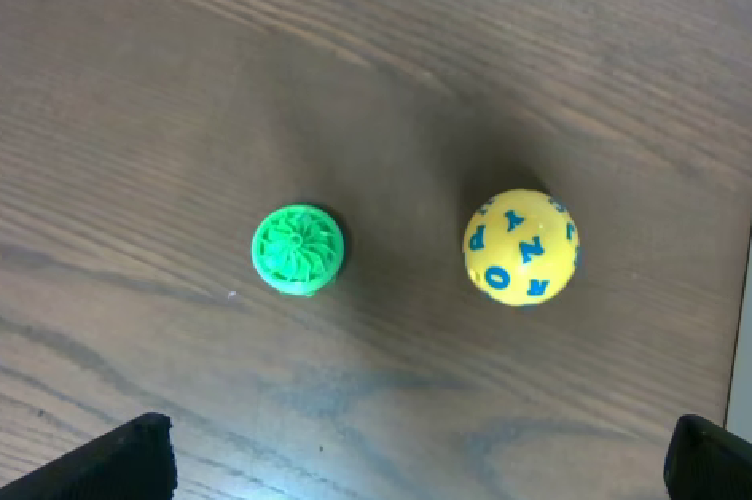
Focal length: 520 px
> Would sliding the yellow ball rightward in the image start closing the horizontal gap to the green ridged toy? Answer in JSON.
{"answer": "no"}
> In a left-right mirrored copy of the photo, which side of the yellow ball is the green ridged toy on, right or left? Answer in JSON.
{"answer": "right"}
